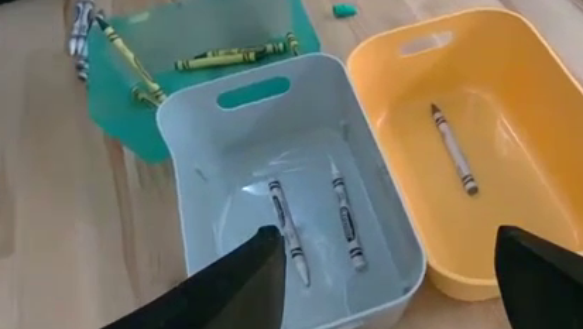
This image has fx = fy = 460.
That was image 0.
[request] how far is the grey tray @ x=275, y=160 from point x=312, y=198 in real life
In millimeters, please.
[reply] Around 49 mm, point to point.
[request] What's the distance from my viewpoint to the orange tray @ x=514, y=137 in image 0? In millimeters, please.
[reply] Roughly 357 mm from the viewpoint.
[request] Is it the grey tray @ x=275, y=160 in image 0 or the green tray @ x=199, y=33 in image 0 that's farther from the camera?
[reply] That would be the green tray.
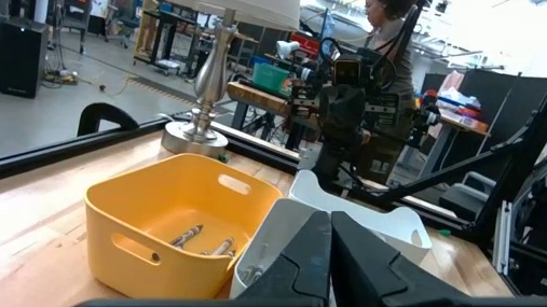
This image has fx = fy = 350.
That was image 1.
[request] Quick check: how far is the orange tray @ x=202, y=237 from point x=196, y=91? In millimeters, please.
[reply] They're about 342 mm apart.
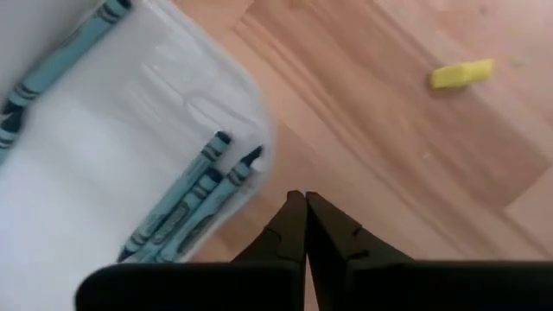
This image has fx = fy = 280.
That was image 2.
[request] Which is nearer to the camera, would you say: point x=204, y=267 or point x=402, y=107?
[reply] The nearer one is point x=204, y=267.
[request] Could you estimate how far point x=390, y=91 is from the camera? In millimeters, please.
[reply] I'd say 143 mm.
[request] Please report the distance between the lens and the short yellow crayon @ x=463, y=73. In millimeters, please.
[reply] Estimated at 139 mm.
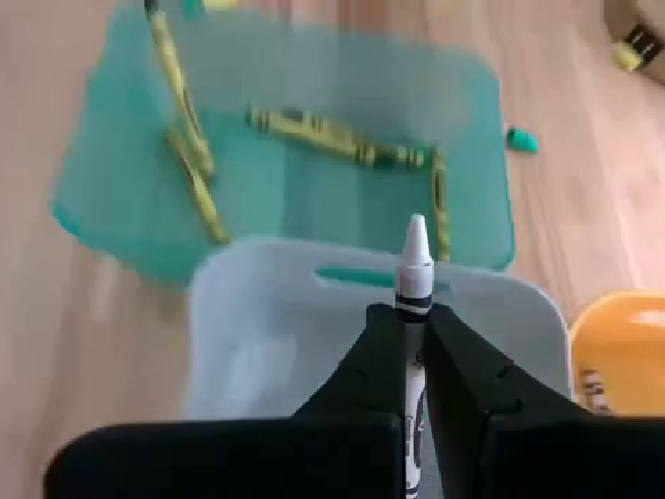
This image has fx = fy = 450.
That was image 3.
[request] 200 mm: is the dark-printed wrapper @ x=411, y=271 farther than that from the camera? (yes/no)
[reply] no
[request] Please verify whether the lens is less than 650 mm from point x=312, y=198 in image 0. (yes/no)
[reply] yes
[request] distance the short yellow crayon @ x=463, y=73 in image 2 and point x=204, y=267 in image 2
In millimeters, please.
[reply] roughly 154 mm
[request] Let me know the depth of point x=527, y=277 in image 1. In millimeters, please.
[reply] 699 mm.
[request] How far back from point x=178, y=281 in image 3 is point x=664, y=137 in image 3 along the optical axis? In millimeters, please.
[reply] 84 mm behind.
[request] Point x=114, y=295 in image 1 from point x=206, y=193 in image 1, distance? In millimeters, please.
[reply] About 190 mm apart.
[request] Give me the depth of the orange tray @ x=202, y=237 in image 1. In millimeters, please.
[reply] 434 mm, roughly.
